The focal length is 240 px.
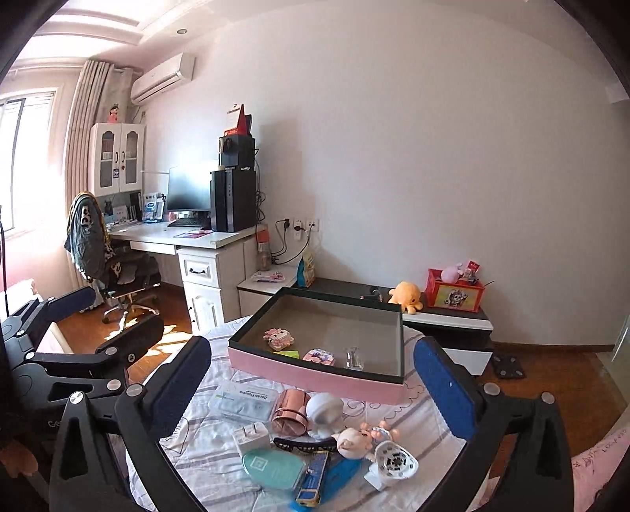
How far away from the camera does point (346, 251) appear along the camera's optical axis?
1.54m

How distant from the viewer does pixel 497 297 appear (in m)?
1.30

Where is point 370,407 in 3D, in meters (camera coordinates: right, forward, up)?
(0.090, 0.315, -0.206)

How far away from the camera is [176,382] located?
0.07 metres

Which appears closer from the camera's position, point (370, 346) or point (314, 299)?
point (370, 346)

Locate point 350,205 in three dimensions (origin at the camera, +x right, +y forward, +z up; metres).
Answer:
(0.245, 1.449, 0.397)

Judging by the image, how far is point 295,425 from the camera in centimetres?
26.9

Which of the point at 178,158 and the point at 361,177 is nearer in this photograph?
the point at 361,177

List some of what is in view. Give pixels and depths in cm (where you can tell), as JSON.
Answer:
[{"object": "dental floss packet", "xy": [244, 402], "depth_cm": 28.4}, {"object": "small clear bottle", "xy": [353, 357]}, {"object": "teal oval case", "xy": [274, 469], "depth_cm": 19.4}, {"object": "pig figurine", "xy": [354, 441], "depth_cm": 21.3}, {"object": "pink-sided box", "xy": [315, 378], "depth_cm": 33.8}, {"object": "rose-gold cylinder", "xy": [290, 412], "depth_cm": 26.8}]

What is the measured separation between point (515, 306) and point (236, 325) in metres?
1.81

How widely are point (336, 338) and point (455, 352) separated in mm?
992

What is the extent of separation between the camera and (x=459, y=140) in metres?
1.12

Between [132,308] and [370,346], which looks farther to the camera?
[132,308]

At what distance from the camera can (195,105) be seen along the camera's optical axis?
1531mm

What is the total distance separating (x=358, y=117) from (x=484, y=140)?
0.83 meters

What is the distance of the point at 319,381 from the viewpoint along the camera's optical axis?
1.107ft

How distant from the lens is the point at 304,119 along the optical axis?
135.6 centimetres

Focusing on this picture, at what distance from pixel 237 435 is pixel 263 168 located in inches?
62.94
